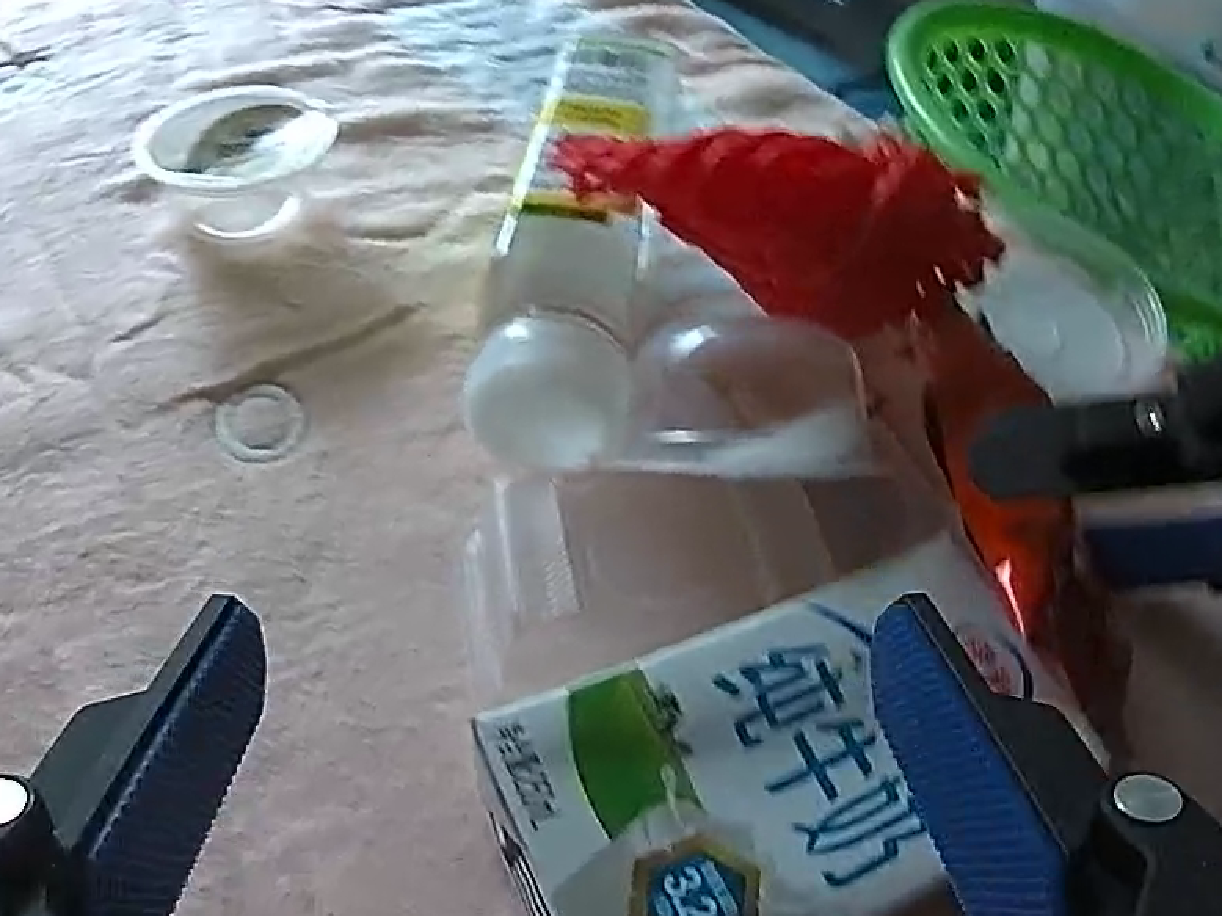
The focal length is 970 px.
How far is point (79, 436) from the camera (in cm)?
25.0
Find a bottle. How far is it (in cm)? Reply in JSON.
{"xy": [549, 383], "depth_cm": 22.5}
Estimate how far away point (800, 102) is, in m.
0.40
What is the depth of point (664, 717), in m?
0.16
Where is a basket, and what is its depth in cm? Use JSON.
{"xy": [1073, 121], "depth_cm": 52.3}
